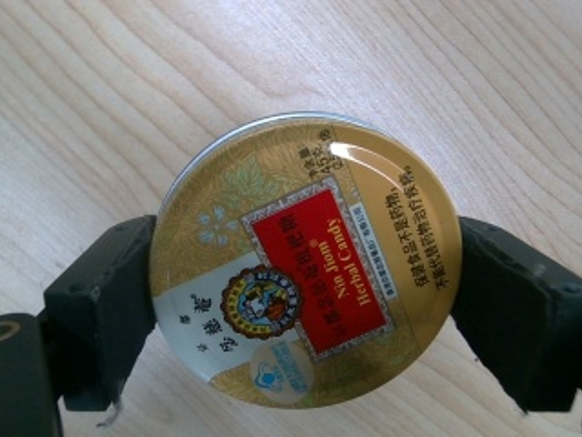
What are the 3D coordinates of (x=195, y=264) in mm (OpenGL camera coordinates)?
(-18, -9, -72)

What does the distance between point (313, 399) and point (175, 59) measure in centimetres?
11.6

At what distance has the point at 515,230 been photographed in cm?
15.9

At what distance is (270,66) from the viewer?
139 mm

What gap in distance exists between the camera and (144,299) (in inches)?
3.07

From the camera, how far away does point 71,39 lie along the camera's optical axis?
5.13 inches

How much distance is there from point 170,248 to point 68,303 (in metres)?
0.02

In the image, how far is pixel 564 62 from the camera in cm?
15.0

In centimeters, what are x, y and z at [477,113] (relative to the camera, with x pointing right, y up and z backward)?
(6.8, 3.9, -14.9)

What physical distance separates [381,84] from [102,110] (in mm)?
100

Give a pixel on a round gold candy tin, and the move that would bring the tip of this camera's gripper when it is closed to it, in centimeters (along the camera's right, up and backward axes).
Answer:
[306, 264], offset (0.1, 0.0, 3.8)

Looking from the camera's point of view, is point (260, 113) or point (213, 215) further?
point (260, 113)

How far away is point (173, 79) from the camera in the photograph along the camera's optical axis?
0.446ft

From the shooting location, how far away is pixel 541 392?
0.227 feet

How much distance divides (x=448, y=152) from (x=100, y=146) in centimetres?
12.7

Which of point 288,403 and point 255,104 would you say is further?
point 255,104

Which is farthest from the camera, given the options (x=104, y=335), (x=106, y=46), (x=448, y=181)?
(x=448, y=181)

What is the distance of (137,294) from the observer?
7.5cm
